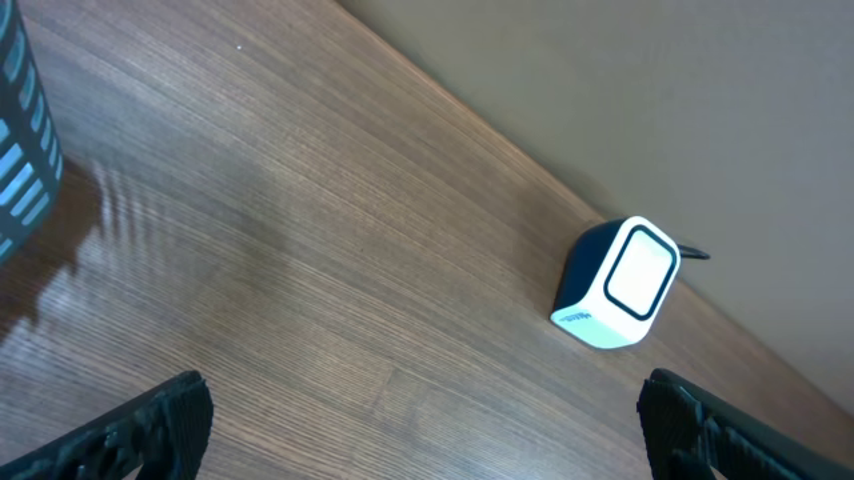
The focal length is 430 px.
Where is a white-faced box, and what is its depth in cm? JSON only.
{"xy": [621, 268], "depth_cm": 42.5}
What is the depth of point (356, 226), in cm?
39.0
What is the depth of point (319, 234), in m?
0.373
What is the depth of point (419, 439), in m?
0.369
